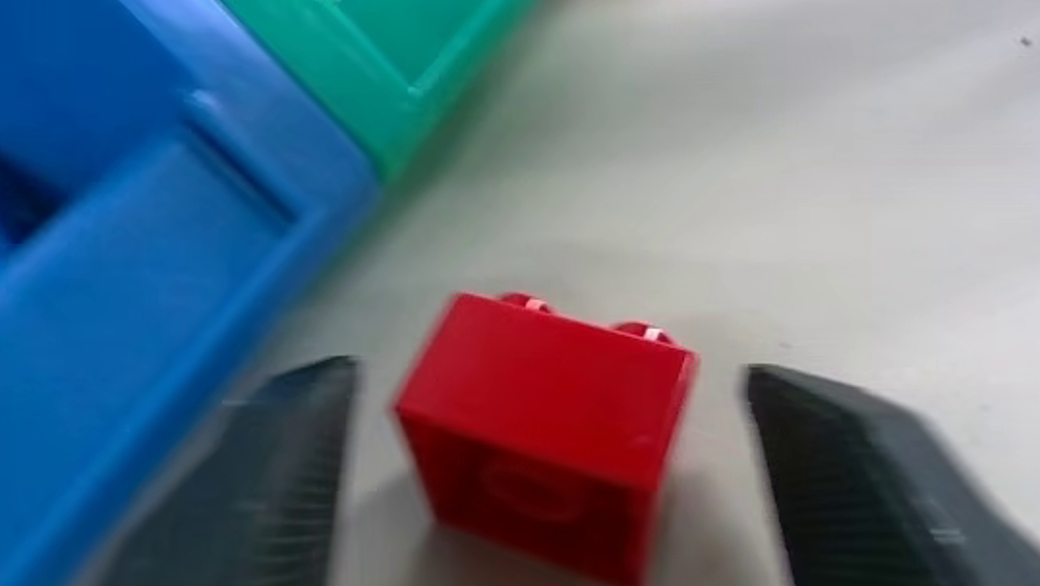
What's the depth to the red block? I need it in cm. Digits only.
9.2

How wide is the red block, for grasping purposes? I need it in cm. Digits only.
3.4

